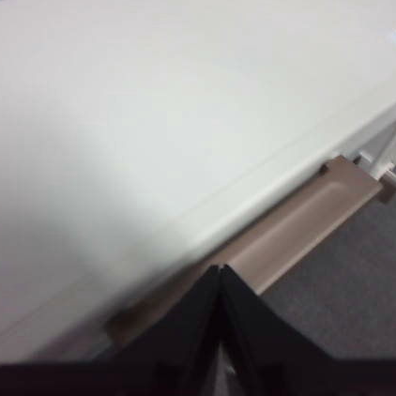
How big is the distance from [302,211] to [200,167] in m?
0.049

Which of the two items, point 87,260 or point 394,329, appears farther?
point 394,329

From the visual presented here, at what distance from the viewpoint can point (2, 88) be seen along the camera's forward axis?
0.198 meters

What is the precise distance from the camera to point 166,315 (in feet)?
0.321

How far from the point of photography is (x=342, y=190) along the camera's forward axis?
0.194 m

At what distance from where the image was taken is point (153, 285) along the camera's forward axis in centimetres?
15.2

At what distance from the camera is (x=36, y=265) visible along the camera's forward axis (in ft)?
0.488

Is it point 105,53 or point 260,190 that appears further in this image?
point 105,53

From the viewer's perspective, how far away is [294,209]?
0.608 ft

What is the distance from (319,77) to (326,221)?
3.18 inches

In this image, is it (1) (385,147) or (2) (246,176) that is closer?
(2) (246,176)

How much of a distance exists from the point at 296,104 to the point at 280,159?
0.123 feet

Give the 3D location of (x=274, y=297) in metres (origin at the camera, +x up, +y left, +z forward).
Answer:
(-0.085, -0.065, 0.362)

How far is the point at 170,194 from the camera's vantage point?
16.9 centimetres

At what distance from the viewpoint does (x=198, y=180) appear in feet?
0.571

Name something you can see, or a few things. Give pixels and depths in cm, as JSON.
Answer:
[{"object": "beige bar handle", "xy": [288, 240], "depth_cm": 17.6}]

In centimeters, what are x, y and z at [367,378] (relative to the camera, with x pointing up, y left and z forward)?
(-2.3, -2.1, 5.3)

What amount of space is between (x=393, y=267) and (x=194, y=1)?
0.947 ft
